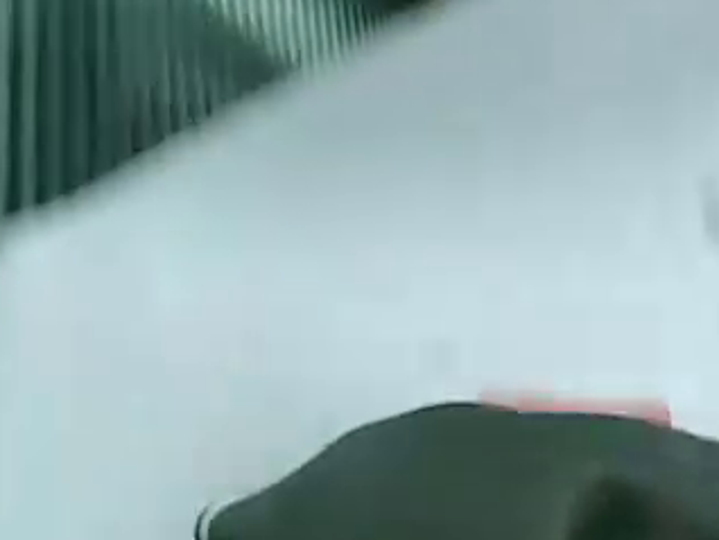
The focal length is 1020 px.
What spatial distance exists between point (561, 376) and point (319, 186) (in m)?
0.161

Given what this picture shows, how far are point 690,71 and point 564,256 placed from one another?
84 mm

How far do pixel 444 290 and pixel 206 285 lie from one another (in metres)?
0.137

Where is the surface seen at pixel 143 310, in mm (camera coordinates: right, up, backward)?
(-111, -21, -526)

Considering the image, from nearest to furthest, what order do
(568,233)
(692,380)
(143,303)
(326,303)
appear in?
(692,380), (568,233), (326,303), (143,303)

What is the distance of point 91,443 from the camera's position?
1.686 ft

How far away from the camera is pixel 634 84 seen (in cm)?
40.8

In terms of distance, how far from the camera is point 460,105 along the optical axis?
45.4cm

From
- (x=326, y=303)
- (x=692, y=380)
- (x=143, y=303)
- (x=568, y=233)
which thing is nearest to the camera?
(x=692, y=380)

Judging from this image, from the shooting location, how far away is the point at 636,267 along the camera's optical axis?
0.380m

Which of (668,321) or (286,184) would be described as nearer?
(668,321)

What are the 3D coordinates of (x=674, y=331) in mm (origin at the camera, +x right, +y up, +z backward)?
(113, -22, -363)

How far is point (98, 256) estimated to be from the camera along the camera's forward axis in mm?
561

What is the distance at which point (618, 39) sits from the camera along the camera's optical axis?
0.420 meters

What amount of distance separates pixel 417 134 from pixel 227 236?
4.38 inches

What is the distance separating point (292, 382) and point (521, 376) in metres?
0.112

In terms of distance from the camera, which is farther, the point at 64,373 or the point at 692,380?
the point at 64,373

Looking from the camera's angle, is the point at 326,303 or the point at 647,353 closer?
the point at 647,353

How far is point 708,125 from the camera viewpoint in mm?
385

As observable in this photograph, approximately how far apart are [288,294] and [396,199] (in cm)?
6.7

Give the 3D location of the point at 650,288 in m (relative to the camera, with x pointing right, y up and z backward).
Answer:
(0.107, -0.007, -0.374)

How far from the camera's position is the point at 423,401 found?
41.2cm

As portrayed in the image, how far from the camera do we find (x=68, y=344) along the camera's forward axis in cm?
55.0
